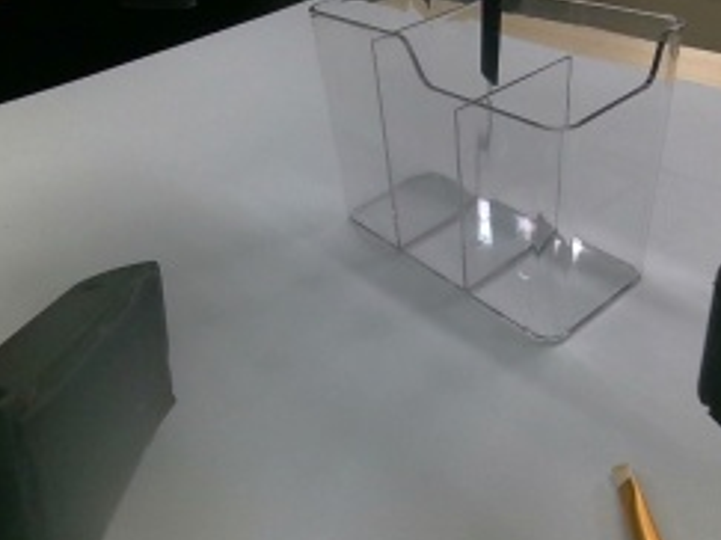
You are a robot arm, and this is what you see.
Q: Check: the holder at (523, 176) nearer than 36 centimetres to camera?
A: Yes.
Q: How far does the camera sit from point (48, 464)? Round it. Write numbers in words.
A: Seven centimetres.
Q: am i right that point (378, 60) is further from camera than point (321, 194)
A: No.
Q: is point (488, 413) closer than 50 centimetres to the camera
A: Yes.
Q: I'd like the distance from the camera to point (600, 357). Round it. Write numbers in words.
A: Twenty-two centimetres.
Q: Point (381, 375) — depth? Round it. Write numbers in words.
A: Twenty-three centimetres.
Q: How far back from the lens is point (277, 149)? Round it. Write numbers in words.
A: Thirty-eight centimetres.
